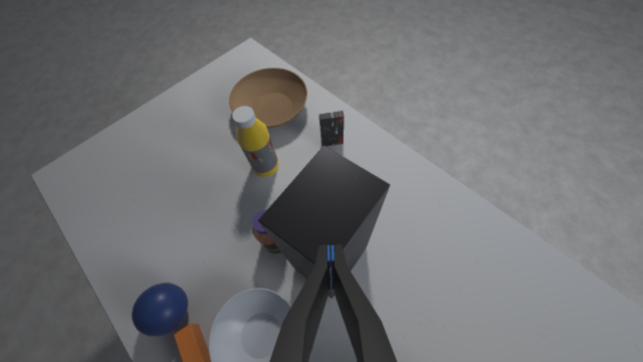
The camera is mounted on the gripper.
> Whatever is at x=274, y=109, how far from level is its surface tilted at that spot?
~0°.
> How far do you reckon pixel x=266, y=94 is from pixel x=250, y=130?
~22.5 centimeters.
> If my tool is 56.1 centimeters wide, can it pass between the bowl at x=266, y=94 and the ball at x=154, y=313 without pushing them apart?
Nope.
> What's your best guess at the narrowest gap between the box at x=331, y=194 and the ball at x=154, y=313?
~15.2 centimeters.
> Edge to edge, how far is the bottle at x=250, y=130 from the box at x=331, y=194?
~13.9 centimeters.
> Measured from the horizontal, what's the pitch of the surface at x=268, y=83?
~41°.
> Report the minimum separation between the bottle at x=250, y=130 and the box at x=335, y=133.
~8.7 centimeters.
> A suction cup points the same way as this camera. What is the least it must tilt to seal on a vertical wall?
~62°.
